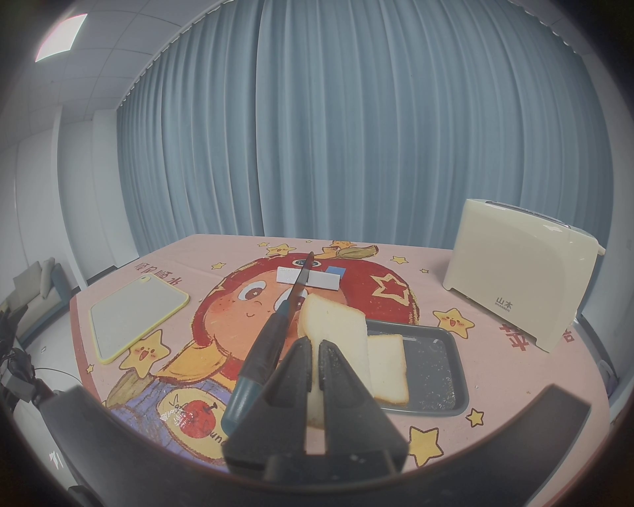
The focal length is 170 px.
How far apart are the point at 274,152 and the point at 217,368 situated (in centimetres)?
108.8

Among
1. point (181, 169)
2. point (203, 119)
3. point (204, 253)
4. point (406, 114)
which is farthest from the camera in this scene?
point (181, 169)

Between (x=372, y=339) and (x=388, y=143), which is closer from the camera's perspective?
(x=372, y=339)

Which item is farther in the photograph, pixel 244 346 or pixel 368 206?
pixel 368 206

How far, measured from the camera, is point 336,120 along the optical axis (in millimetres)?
771

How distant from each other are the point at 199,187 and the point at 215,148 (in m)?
0.369

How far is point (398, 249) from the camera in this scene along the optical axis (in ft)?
1.423

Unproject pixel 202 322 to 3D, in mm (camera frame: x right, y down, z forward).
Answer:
(-170, 103, 216)

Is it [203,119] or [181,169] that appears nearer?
[203,119]

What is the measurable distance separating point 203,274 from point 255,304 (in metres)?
0.188

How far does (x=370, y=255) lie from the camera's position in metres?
0.407

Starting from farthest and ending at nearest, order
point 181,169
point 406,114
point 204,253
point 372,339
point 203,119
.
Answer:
point 181,169 > point 203,119 > point 406,114 > point 204,253 > point 372,339

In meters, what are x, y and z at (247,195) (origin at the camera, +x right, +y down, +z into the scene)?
(-0.466, -0.389, 1.075)

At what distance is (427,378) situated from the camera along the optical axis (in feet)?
0.421

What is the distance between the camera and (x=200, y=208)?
128.6cm

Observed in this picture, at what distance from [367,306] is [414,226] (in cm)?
82.4

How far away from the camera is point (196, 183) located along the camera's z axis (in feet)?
3.927

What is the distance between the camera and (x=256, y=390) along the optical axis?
0.306ft

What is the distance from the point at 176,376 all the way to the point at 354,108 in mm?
1127

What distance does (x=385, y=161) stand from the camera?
2.580ft

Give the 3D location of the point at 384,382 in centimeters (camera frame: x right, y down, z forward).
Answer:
(6.2, 11.7, 12.7)

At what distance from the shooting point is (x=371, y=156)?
2.617ft

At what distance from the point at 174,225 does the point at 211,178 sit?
2.717ft
